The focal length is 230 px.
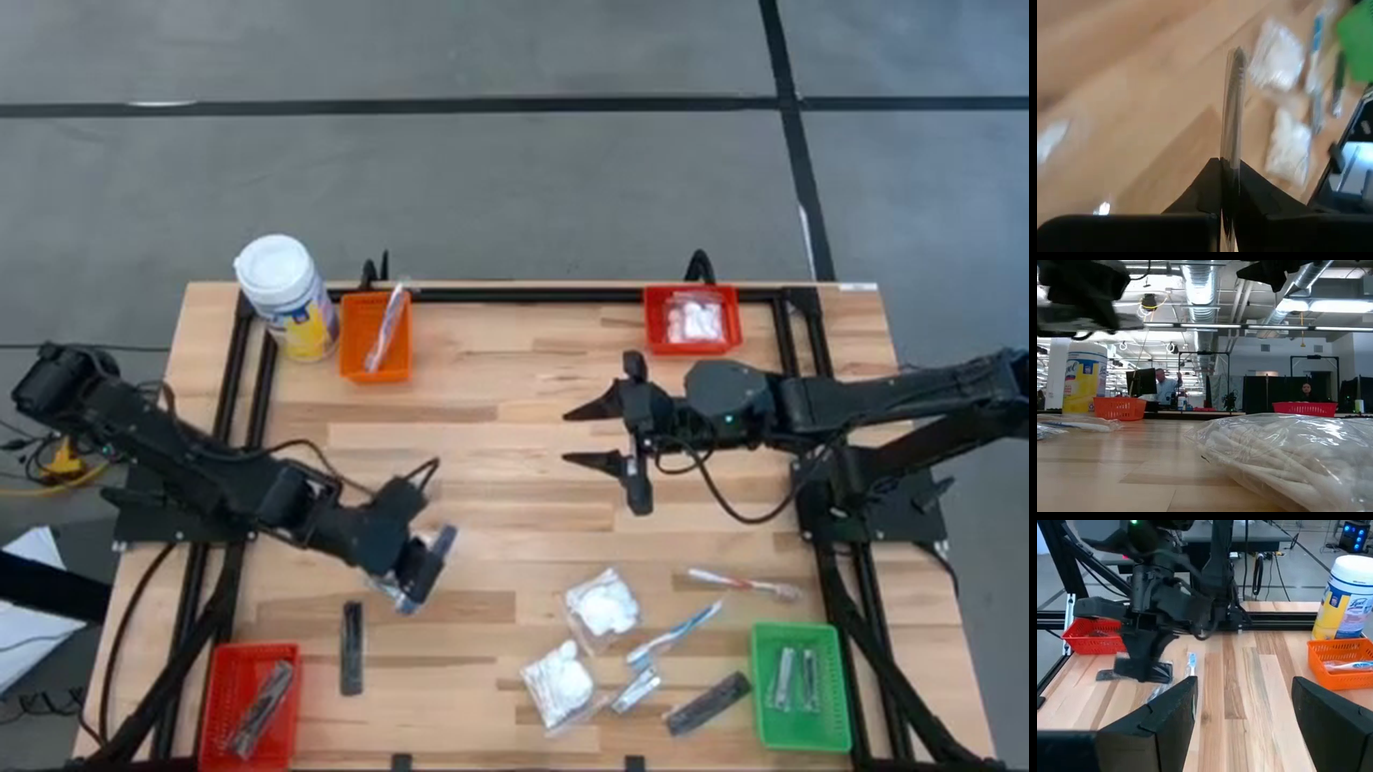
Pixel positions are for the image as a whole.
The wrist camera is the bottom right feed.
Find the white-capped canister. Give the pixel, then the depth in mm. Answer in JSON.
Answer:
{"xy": [1350, 597], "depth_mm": 457}

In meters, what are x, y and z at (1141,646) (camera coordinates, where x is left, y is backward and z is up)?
(0.084, -0.310, 0.000)

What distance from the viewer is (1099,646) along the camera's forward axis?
546mm

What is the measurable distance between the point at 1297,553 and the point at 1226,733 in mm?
4400

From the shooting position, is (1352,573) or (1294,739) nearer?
(1294,739)

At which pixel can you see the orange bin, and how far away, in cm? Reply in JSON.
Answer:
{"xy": [1350, 682], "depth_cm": 43.5}

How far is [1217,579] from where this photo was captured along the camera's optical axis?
53.5cm

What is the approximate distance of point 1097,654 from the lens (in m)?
0.57

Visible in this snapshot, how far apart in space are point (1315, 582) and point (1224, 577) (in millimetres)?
2972

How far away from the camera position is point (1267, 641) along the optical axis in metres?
0.60

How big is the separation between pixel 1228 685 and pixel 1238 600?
25.7 cm

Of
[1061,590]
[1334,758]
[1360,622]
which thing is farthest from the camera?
[1061,590]

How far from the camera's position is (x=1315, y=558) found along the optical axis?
3.80m

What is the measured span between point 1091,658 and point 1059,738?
57.4cm

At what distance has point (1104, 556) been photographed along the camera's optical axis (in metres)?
0.94

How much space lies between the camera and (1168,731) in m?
0.07

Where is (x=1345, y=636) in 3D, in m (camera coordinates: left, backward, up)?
(-0.331, -0.508, 0.023)

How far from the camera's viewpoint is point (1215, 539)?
50.7cm

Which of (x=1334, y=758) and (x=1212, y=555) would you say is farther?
(x=1212, y=555)
